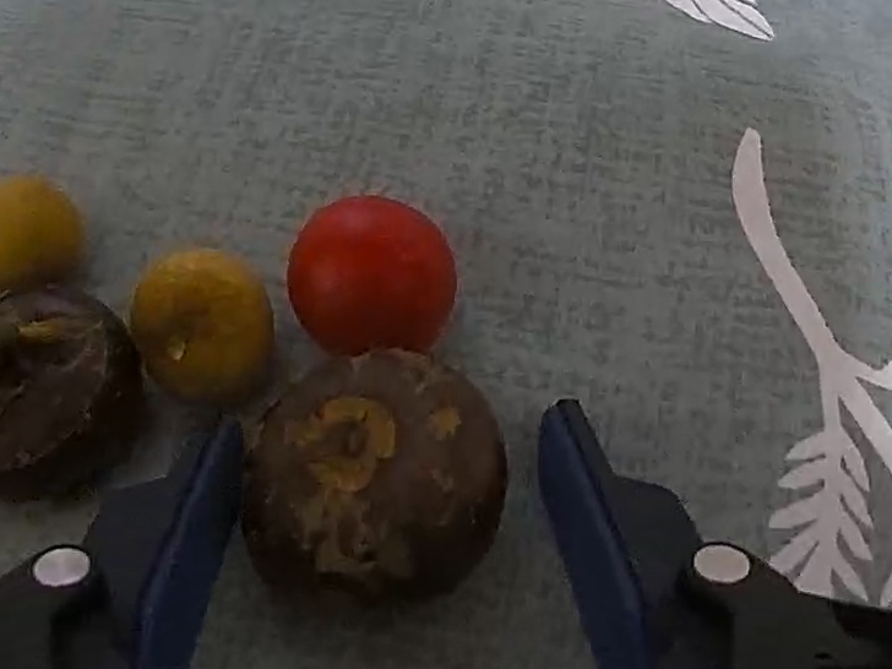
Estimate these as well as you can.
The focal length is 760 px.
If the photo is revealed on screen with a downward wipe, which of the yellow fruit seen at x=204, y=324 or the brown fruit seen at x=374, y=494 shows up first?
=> the yellow fruit
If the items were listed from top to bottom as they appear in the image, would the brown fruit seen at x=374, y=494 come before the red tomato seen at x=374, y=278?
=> no
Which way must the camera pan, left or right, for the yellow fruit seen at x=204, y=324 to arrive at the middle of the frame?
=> left
